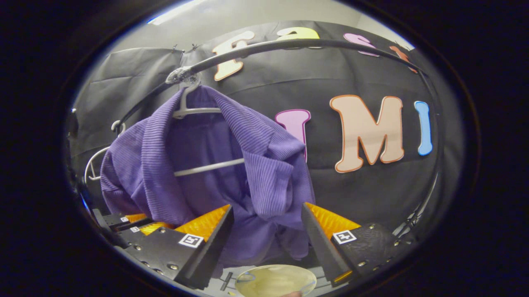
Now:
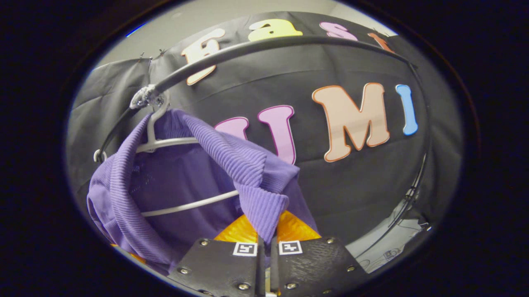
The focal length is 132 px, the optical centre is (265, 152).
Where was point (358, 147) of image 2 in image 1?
[371, 162]
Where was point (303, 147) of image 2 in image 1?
[315, 153]
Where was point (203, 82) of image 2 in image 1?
[229, 79]
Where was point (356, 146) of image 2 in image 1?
[368, 159]
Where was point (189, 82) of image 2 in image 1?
[216, 78]
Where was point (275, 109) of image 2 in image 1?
[293, 112]
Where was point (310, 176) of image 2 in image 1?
[319, 185]
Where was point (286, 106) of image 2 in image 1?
[304, 110]
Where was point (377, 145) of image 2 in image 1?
[390, 162]
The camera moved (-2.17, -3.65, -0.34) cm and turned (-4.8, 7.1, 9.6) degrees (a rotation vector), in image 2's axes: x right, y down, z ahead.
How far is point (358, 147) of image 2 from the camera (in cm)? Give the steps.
Match in image 1: (371, 162)
Lens distortion: too large to triangulate
Depth by eye ≈ 42.8 cm
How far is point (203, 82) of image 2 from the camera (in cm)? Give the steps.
Match in image 1: (229, 79)
Lens distortion: too large to triangulate
Depth by eye ≈ 43.7 cm
